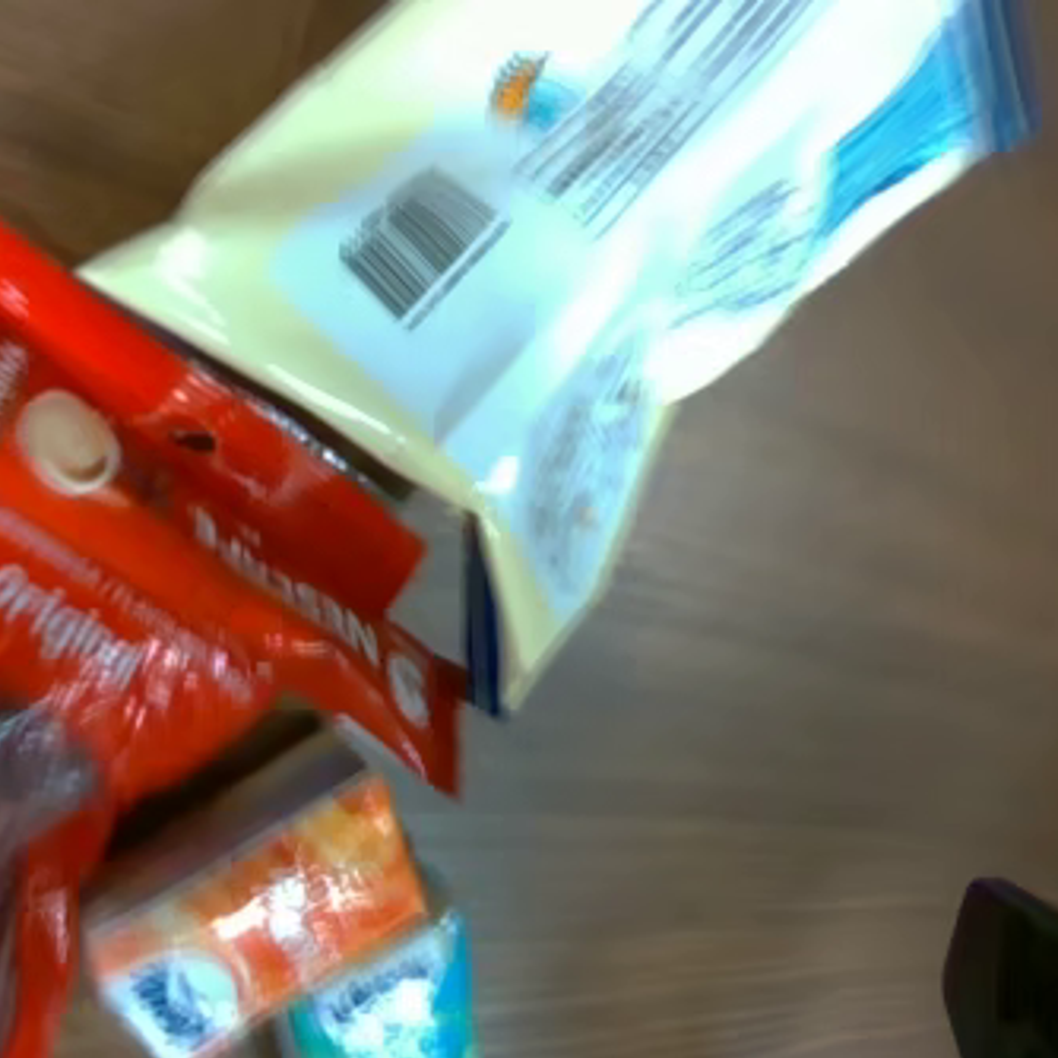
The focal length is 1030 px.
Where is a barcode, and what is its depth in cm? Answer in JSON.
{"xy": [416, 235], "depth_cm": 17.4}
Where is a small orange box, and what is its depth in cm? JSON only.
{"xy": [261, 898], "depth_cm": 22.6}
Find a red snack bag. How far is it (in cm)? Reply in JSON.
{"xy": [7, 654], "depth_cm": 16.7}
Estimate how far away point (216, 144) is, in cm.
19.6
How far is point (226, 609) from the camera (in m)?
0.183
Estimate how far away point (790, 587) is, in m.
0.331
